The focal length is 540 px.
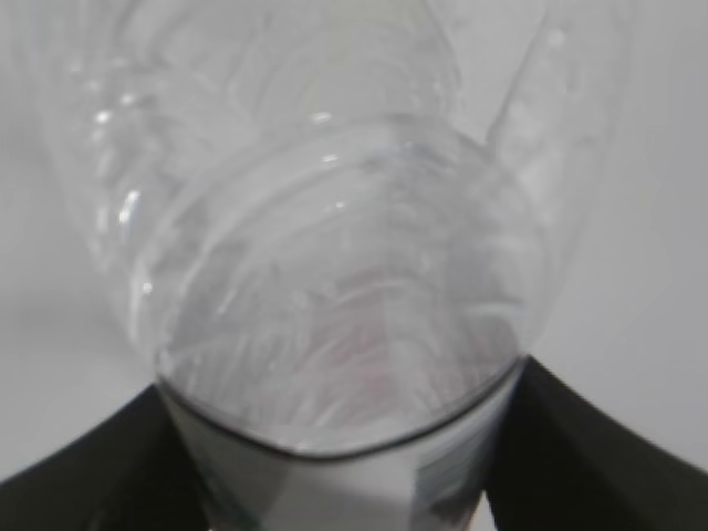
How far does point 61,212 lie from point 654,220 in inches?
13.94

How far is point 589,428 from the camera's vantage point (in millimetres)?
78

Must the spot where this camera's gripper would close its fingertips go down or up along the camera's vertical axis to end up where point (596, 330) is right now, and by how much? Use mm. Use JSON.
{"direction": "down", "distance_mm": 33}

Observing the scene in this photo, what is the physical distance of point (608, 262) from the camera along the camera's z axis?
0.38 metres

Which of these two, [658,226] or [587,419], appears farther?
[658,226]

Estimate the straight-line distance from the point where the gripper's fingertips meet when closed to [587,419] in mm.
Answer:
54

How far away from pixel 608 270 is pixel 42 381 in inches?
13.53

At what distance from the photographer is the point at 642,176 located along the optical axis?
0.38 m

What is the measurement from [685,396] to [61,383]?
354mm

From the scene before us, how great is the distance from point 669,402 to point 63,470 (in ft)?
1.22

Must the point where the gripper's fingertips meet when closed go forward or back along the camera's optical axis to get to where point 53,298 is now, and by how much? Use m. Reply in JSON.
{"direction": "forward", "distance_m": 0.108}

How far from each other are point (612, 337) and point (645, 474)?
0.34m

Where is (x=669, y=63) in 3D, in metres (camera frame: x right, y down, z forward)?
(0.220, -0.127, 0.384)

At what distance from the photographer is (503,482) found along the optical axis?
0.09 meters

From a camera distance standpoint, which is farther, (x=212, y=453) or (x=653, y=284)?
(x=653, y=284)

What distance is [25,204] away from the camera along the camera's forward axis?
8.18 inches

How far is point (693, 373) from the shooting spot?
0.34m

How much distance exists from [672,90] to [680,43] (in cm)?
3.5

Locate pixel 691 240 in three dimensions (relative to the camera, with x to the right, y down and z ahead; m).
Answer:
(0.221, -0.003, 0.360)

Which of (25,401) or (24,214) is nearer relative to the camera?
(24,214)

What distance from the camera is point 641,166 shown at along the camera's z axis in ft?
1.25

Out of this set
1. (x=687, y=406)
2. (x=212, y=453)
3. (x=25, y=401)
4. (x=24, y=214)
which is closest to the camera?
(x=212, y=453)

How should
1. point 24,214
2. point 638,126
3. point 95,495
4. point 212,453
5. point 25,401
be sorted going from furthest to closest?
point 638,126 → point 25,401 → point 24,214 → point 212,453 → point 95,495

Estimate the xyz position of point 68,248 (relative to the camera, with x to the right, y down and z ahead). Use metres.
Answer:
(-0.120, 0.001, 0.227)

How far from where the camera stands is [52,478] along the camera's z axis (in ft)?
0.22

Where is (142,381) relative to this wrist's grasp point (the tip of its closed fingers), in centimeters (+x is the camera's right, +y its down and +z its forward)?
(-11.0, 4.5, 16.3)

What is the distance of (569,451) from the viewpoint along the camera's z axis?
0.07 m
